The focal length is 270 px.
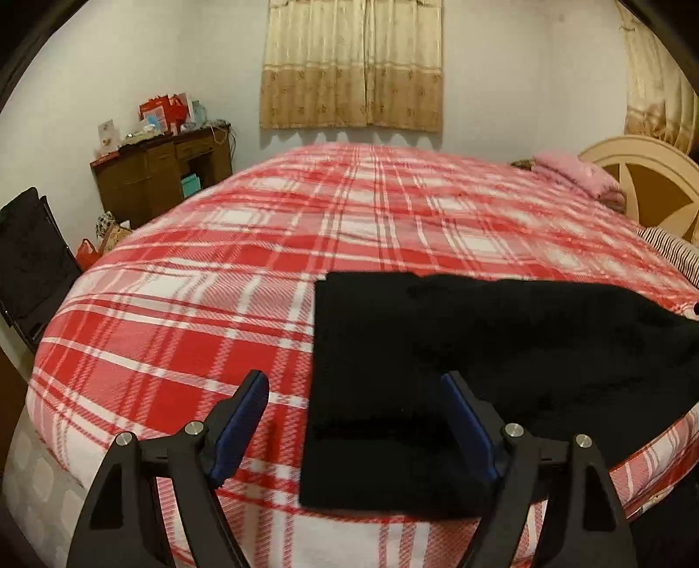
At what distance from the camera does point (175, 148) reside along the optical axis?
126.6 cm

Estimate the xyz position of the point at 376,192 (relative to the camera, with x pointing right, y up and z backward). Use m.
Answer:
(0.046, 0.204, -0.469)

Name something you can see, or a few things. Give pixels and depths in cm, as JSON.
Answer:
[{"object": "bed", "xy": [184, 350], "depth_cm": 14.9}, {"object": "black pants", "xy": [481, 350], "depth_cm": 14.2}, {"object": "brown dresser", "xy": [162, 175], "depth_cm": 121.7}]

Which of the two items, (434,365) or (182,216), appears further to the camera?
(182,216)

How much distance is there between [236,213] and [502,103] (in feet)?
8.206

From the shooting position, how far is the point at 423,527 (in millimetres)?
94

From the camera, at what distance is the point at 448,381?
0.327ft

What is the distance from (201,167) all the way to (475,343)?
92.01 inches

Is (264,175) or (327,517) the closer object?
(327,517)

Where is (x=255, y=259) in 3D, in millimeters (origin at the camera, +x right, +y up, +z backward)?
(-88, 39, -236)

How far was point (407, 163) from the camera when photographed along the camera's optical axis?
0.777 metres

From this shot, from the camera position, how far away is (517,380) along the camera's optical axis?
133 millimetres

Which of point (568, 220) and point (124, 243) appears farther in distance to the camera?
point (568, 220)

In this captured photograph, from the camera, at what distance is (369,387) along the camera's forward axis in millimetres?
123

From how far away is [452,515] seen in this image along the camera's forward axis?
3.60 inches

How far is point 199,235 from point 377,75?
7.148 feet

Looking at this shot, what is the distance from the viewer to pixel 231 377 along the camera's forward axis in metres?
0.142

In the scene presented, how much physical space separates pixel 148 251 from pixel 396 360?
0.288 metres
